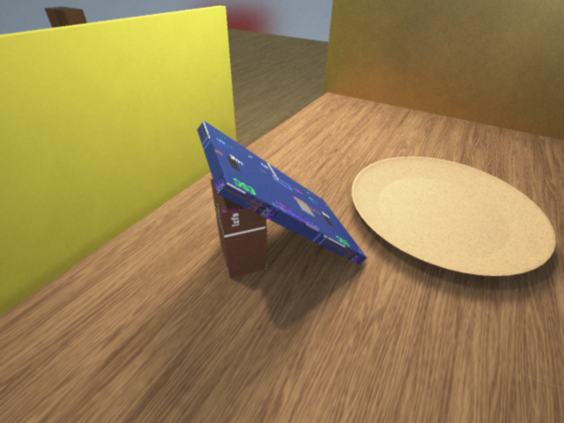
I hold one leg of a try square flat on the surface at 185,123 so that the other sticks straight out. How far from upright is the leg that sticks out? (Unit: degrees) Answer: 90
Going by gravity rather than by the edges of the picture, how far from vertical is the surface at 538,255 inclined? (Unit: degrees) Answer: 62
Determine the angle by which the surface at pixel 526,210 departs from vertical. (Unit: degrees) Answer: 66
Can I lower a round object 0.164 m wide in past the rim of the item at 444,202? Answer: Yes
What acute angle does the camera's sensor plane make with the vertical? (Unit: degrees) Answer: 40
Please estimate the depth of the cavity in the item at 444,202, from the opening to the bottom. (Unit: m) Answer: 0.016
